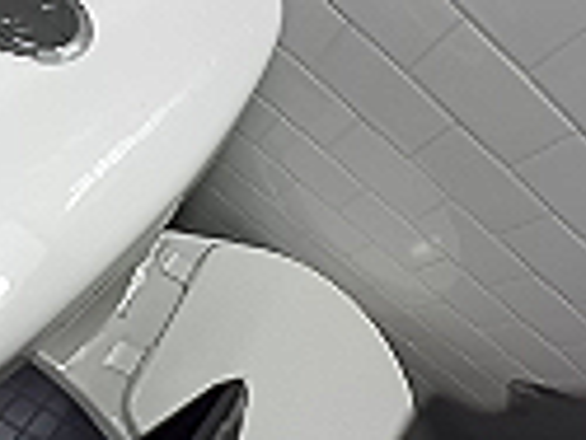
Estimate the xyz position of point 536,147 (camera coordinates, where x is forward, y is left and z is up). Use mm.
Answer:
(421, -245, 73)

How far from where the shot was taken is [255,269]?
632 millimetres

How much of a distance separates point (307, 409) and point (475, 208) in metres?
0.352

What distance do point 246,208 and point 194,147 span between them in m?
0.469

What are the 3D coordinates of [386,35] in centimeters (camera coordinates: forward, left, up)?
(41.0, -9.1, 17.9)

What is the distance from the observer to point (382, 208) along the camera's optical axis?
1.875 ft

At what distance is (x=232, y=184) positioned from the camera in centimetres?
67.7

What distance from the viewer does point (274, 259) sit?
651mm

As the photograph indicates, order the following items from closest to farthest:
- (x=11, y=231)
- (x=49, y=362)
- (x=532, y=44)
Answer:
1. (x=11, y=231)
2. (x=532, y=44)
3. (x=49, y=362)

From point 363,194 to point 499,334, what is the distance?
0.326 m

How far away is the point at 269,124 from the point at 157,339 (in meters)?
0.317

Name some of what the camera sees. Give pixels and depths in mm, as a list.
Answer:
- round dark flush button [30,25]: 211 mm
- closed lid [269,339]: 595 mm

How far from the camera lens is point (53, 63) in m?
0.210

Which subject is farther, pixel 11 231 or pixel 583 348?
pixel 583 348

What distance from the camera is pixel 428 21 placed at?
38.4 centimetres

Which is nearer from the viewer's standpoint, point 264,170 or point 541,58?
point 541,58

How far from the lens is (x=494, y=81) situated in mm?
396

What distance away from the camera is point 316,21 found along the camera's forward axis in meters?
0.430
